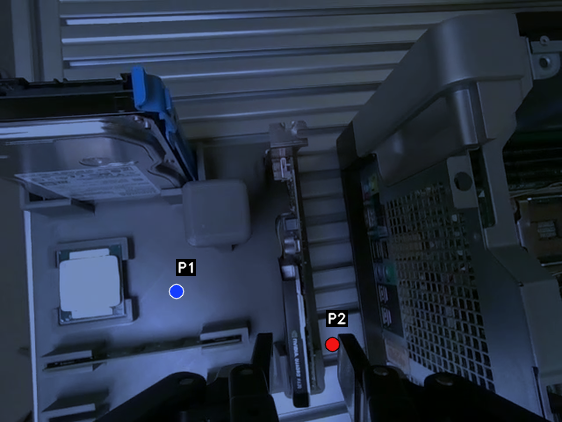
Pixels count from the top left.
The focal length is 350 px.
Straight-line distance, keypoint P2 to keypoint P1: 13.6 cm.
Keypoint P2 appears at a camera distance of 29.1 cm.
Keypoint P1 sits 27.5 cm from the camera.
